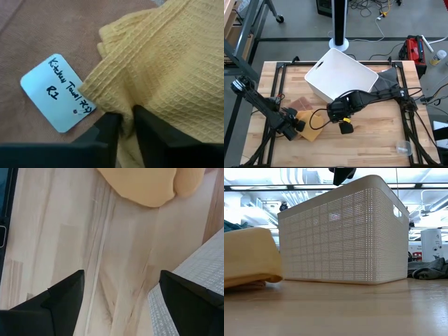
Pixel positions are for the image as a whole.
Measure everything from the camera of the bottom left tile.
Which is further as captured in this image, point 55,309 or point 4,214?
point 4,214

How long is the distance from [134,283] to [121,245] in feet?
0.264

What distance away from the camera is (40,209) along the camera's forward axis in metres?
0.306

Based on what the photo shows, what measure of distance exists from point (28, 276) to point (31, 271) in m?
0.014

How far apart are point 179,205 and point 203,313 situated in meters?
0.265

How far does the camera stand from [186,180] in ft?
0.905

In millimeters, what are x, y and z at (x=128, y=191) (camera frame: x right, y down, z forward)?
(33, -116, 291)

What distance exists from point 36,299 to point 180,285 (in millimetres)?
70

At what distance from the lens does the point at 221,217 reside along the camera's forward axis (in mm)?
280

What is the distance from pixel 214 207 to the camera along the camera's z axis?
28.0 cm

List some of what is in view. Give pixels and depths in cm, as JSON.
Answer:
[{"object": "yellow towel", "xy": [148, 184], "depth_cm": 28.8}]

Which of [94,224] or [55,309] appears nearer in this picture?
[55,309]

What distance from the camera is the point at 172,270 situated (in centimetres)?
29.2

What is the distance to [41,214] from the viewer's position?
0.306 m

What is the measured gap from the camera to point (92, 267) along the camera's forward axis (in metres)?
0.303

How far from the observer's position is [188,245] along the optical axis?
0.941ft

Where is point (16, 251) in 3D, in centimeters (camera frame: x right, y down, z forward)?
(-19.9, -0.1, 31.3)
